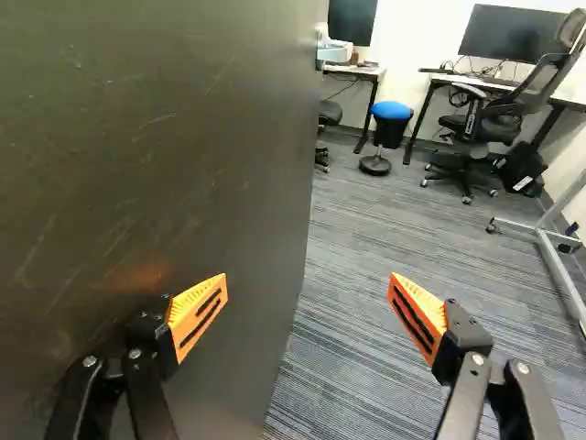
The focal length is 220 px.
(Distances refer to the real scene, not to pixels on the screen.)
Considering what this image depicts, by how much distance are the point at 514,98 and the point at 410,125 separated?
51.40 inches

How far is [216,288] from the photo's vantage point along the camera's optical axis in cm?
17.3

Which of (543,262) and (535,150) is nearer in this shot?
(543,262)

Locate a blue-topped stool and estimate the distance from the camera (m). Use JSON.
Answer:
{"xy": [391, 110], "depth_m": 1.740}

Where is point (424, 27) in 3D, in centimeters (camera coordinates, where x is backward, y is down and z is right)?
(-206.5, -196.3, 119.8)

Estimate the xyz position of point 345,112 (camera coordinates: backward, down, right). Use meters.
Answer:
(-2.813, -1.516, 0.577)

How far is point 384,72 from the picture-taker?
2300 mm

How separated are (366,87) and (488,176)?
5.419ft

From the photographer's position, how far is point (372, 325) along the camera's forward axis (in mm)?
1036

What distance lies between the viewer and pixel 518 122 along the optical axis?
156.9 centimetres

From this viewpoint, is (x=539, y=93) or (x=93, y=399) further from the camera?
(x=539, y=93)

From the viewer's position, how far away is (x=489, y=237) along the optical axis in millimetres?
1519

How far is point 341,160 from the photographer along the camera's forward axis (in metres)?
2.335

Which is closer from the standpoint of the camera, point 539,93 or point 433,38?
point 539,93

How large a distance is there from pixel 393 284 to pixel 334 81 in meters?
3.099

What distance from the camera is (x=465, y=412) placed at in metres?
0.079

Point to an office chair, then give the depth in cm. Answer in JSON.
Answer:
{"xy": [485, 127], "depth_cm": 155.0}

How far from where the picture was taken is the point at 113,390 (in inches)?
4.06

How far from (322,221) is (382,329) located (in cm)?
80.4
